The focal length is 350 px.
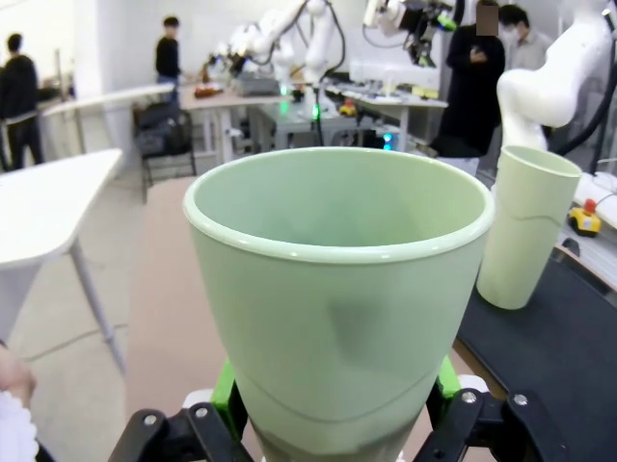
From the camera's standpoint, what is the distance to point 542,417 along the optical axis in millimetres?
75

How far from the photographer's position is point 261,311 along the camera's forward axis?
6.6 cm

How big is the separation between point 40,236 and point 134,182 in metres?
2.78

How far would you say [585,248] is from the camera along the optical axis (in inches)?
27.94

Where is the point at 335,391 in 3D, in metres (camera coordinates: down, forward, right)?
(0.034, 0.073, 0.006)

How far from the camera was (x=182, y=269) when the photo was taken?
39.0 cm

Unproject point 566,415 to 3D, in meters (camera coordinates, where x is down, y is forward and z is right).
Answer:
(0.150, 0.209, 0.217)

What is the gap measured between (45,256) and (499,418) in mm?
571

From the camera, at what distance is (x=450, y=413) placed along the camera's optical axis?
0.09m

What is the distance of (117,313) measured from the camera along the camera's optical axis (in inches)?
58.51

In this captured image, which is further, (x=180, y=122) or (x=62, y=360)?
(x=180, y=122)

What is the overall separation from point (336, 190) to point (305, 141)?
2067 millimetres

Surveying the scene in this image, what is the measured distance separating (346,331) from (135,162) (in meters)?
4.00

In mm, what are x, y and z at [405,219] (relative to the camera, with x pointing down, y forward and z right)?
(-6, 114, 33)

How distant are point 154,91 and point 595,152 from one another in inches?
117.97

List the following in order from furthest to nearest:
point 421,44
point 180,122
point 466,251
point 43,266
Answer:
1. point 180,122
2. point 43,266
3. point 421,44
4. point 466,251

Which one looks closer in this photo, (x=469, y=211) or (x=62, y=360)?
(x=469, y=211)

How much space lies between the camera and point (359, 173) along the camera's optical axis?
0.389 feet

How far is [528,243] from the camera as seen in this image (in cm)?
28.4

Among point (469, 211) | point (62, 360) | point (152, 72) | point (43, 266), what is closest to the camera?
point (469, 211)

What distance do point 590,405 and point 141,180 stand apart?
336.8cm

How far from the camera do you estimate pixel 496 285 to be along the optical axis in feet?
1.07

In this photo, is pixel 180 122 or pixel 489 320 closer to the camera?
pixel 489 320
